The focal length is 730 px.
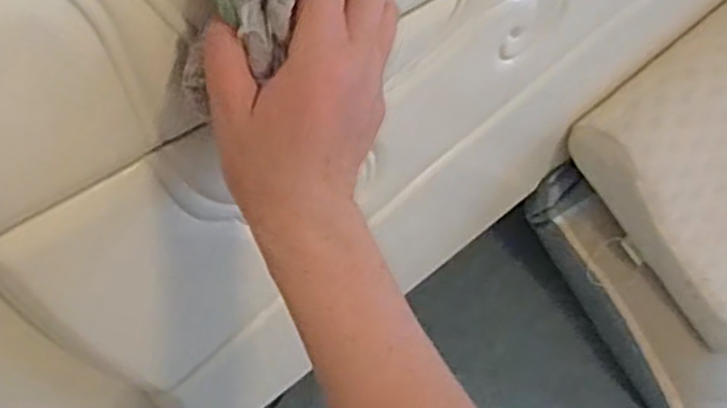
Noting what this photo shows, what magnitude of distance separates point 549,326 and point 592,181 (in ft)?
0.734

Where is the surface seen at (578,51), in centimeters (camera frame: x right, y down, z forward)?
(19.3, -13.7, 65.8)

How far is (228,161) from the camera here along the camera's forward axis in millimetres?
327

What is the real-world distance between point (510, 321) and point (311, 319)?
657 millimetres

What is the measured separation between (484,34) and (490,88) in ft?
0.216

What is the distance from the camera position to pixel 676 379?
2.760 feet

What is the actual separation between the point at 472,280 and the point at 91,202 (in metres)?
0.659

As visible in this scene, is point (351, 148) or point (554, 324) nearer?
point (351, 148)

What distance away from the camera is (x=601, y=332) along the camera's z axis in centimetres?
88.7

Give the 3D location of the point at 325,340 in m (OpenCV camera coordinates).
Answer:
(-0.017, 0.063, 0.336)

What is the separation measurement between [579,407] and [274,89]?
0.719 metres

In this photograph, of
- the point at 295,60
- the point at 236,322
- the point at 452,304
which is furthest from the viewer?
the point at 452,304

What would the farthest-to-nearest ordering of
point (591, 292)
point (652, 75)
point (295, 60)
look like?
point (591, 292) > point (652, 75) > point (295, 60)

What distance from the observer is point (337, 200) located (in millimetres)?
338

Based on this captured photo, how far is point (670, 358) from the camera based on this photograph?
32.95 inches

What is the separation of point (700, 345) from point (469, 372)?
28.6 cm

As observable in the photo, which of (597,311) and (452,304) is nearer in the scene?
(597,311)

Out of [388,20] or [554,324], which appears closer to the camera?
[388,20]

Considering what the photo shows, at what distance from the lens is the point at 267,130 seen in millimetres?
319

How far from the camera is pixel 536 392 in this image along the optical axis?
92.4 cm

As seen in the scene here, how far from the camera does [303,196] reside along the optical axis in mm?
328

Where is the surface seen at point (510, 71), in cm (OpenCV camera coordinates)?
(11.9, -10.8, 59.6)

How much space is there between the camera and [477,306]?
965 mm
